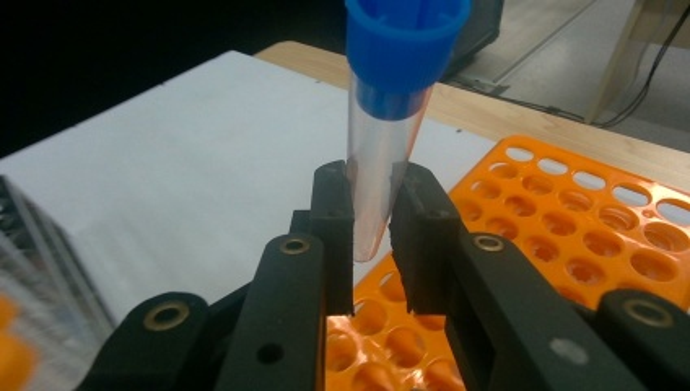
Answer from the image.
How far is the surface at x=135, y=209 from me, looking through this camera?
324 mm
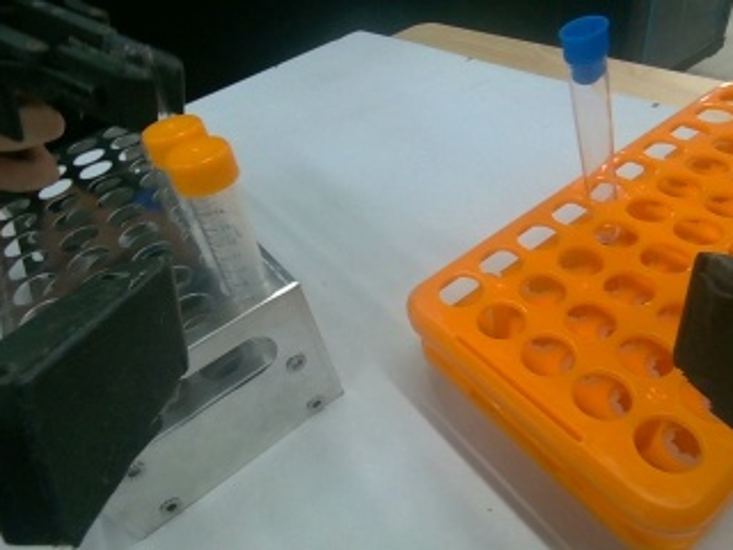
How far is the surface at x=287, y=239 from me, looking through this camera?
336 mm
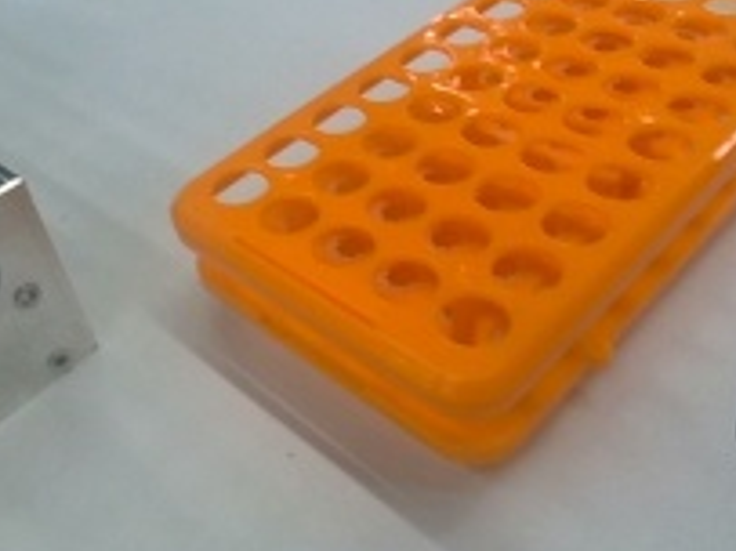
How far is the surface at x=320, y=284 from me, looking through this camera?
211 mm
